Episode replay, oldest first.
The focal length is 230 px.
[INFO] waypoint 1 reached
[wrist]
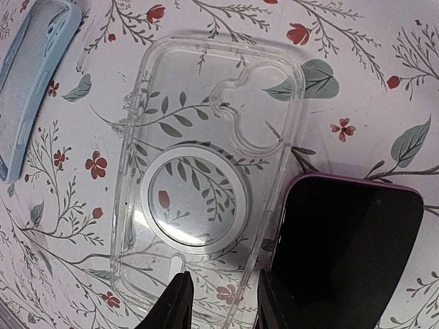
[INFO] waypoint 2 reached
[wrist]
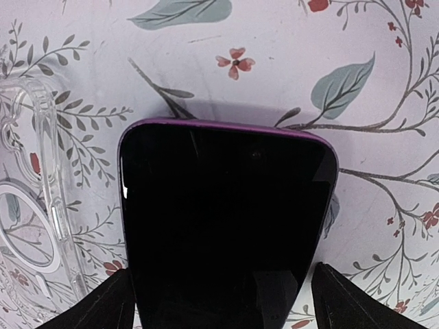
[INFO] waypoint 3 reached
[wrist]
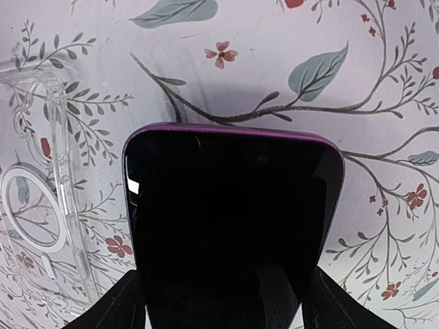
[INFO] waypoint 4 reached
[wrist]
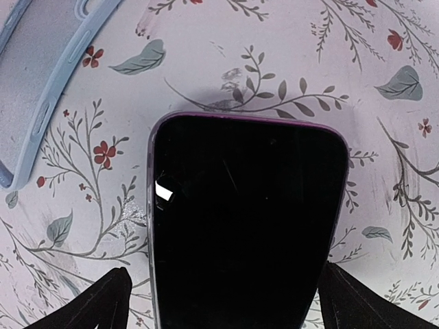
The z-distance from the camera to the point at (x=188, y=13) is 9 cm.
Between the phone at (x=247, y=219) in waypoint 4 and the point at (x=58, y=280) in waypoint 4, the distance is 13 cm.
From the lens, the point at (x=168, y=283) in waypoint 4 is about 9 cm away.
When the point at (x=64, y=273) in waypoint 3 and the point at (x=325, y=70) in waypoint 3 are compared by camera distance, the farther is the point at (x=64, y=273) in waypoint 3.
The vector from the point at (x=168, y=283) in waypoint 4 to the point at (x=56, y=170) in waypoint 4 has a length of 8 cm.
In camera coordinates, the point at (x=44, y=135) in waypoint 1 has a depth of 13 cm.
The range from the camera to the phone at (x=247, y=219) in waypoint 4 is 8 cm.
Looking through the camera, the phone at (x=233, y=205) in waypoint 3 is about 7 cm away.
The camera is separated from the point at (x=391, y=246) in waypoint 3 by 11 cm.
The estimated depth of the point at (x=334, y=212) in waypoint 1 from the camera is 9 cm.
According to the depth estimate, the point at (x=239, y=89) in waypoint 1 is 10 cm from the camera.
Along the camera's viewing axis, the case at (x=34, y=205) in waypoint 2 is 9 cm out.
